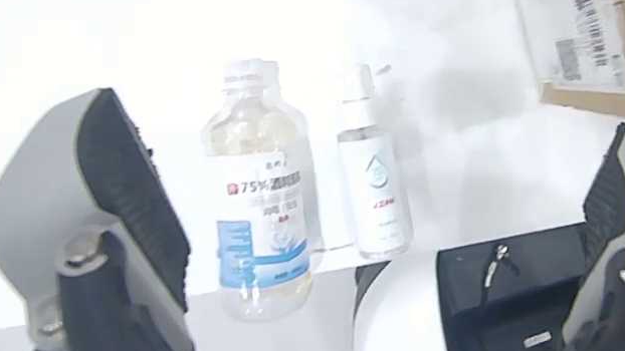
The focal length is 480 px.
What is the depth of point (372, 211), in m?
0.339
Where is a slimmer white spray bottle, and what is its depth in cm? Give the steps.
Location: (376, 194)
Endpoints: (344, 80), (390, 256)
Apparent span = sqrt((390 - 344)^2 + (256 - 80)^2) = 182 px
Actual span: about 13.2 cm
Distance = focal length * actual span / apparent span = 480 * 13.2 / 182 = 34.8 cm
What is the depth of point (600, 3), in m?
0.223
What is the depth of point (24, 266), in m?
0.084
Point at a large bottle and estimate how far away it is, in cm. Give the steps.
Location: (255, 142)
Endpoints: (245, 60), (274, 318)
Apparent span = sqrt((274 - 245)^2 + (318 - 60)^2) = 260 px
Actual span: about 18.7 cm
Distance = focal length * actual span / apparent span = 480 * 18.7 / 260 = 34.5 cm
